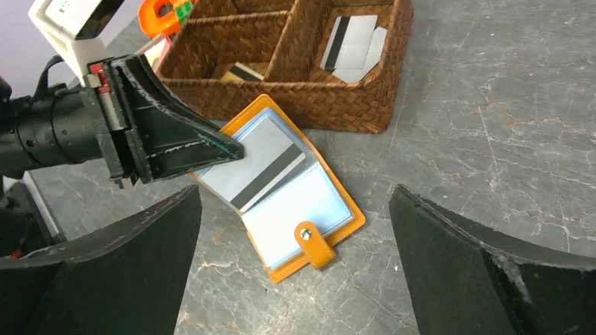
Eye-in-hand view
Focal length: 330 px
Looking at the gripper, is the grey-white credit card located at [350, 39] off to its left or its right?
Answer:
That's right.
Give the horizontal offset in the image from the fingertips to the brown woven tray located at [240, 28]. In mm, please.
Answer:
Around 67 millimetres to the left.
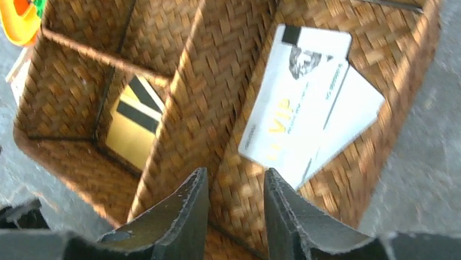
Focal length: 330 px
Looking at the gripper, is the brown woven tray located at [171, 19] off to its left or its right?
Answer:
That's left.
